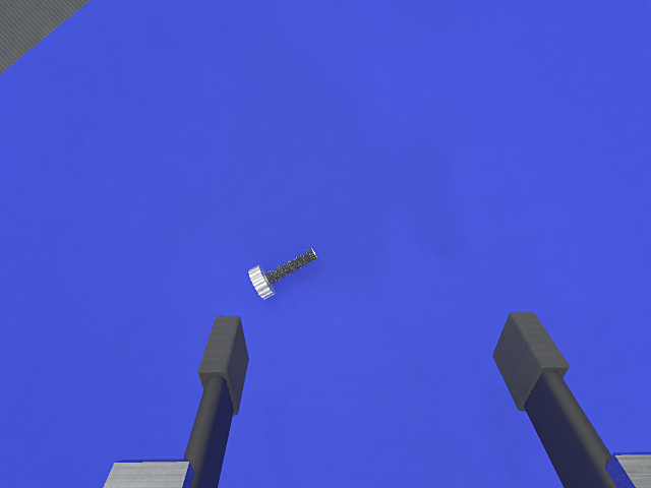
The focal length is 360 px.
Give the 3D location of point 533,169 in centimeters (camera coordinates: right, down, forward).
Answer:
(9.4, -3.4, 16.1)

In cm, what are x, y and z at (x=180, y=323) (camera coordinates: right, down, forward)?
(-6.4, 3.5, 15.8)

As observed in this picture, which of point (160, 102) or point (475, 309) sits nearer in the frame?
point (475, 309)

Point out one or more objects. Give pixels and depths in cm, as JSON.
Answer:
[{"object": "bolt", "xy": [278, 273], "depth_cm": 15.0}]

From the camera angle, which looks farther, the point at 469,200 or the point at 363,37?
the point at 363,37

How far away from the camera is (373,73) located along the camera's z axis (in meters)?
0.18

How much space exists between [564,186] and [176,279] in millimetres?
179

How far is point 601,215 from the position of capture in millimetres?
154

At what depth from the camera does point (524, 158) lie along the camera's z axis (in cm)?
16.2

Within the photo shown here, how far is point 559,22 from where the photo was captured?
176 mm

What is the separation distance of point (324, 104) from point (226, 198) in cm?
6.7

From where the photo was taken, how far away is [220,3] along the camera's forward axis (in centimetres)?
19.4

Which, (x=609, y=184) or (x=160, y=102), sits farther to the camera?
(x=160, y=102)

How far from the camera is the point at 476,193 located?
6.32 inches

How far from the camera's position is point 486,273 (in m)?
0.15

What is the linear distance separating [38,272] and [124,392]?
72mm

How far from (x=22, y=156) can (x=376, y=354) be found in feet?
0.66

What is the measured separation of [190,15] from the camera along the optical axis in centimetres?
19.3
